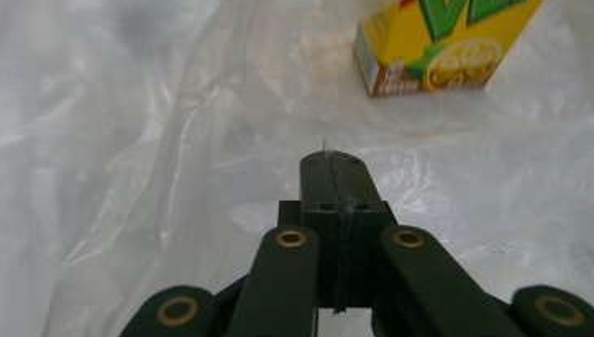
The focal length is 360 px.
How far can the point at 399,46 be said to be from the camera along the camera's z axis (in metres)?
0.157

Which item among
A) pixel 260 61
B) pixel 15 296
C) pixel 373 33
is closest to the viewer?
pixel 15 296

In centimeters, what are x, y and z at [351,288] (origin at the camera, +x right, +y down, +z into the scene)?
(1.2, 2.6, 7.9)

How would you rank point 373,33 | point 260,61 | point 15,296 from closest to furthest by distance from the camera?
point 15,296 → point 373,33 → point 260,61

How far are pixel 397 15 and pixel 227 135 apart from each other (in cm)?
9.2

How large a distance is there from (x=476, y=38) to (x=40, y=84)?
22.2 centimetres

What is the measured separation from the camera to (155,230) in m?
0.150

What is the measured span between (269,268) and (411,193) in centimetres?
11.0

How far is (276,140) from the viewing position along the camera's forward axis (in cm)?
17.1

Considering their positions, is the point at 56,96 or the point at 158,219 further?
the point at 56,96

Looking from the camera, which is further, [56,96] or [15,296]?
[56,96]

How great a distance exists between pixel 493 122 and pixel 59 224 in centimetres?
20.6

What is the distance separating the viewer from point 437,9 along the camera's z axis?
14.1 cm

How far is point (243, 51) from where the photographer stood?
19.7cm

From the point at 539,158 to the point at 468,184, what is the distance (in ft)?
0.127

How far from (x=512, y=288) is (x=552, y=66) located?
128 mm

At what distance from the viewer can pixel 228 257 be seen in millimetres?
145

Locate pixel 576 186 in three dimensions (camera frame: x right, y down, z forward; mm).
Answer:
(125, 8, 160)

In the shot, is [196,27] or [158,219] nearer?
[158,219]

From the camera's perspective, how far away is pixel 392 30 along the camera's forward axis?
5.83 inches

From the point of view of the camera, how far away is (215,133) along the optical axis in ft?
0.566

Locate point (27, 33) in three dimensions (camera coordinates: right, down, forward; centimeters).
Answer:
(-16.2, -8.1, 20.9)

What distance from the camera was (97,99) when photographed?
0.601ft
